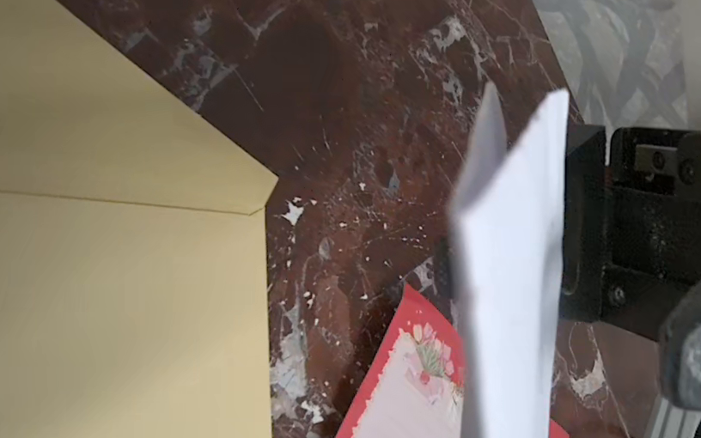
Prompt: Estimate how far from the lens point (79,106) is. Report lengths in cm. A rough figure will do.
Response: It's about 26 cm away.

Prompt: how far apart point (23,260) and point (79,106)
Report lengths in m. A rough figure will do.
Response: Looks like 0.06 m.

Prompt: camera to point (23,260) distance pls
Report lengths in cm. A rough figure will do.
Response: It's about 23 cm away.

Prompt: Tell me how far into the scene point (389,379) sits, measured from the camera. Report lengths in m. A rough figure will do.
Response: Roughly 0.30 m.

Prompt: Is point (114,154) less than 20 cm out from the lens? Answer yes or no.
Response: no

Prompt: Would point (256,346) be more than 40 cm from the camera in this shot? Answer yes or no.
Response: no

